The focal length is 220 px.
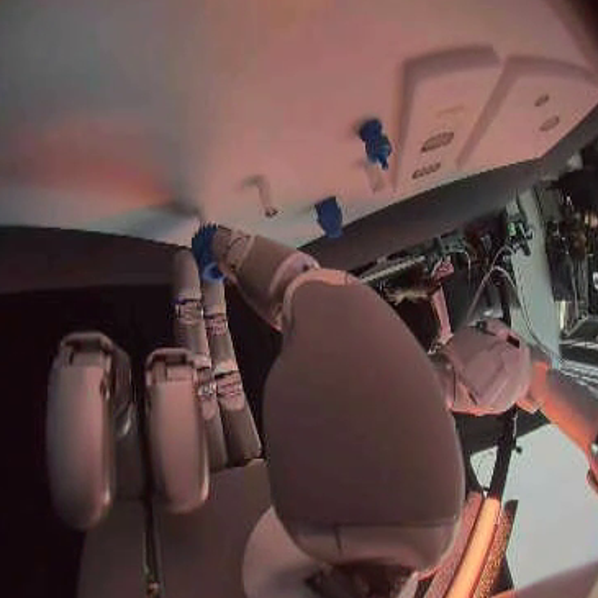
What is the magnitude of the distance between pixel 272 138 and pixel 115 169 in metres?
0.07

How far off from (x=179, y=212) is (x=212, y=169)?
3.5cm

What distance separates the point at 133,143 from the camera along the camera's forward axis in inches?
2.52

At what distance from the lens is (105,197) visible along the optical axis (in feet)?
0.25

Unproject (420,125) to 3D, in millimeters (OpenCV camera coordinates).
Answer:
(71, -80, 106)

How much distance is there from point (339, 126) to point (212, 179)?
7.1cm

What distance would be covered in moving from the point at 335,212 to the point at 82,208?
0.566 feet

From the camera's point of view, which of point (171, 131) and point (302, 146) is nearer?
point (171, 131)

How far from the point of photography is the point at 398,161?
0.14 m

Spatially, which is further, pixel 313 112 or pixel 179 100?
pixel 313 112

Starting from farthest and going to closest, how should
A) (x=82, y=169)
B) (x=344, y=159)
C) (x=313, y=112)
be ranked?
1. (x=344, y=159)
2. (x=313, y=112)
3. (x=82, y=169)

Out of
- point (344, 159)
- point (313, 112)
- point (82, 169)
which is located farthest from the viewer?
point (344, 159)

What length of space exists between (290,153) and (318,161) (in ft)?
0.07

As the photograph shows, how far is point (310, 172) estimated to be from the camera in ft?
0.46

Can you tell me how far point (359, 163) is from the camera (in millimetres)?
144

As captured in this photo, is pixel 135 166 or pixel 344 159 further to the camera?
pixel 344 159

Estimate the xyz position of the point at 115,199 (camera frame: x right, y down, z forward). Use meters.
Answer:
(-0.087, -0.043, 0.081)

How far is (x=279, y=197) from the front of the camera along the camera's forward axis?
0.15 metres

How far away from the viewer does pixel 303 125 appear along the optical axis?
0.322ft

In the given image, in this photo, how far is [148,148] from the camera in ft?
0.23

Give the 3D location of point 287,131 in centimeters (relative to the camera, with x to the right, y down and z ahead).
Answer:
(-0.4, -6.6, 9.9)

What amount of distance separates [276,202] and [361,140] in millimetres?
69

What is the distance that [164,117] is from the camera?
0.06 metres
